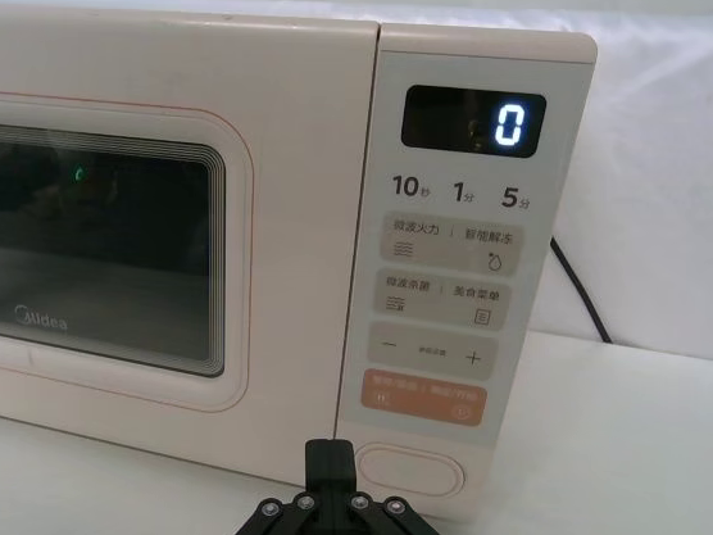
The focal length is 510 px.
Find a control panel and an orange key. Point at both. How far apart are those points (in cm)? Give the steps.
Control panel: pixel (452, 289), depth ≈ 22.5 cm
Orange key: pixel (425, 397), depth ≈ 24.8 cm
Gap across the image ≈ 5.4 cm
Depth gap = 24.8 - 22.5 = 2.3 cm
Distance = sqrt(gap across the image^2 + depth gap^2) = sqrt(5.4^2 + 2.3^2) = 5.9 cm
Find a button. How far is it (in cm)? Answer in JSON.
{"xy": [409, 472], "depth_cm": 26.6}
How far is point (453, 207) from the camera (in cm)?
21.2
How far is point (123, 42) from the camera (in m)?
0.218
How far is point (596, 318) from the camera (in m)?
0.511
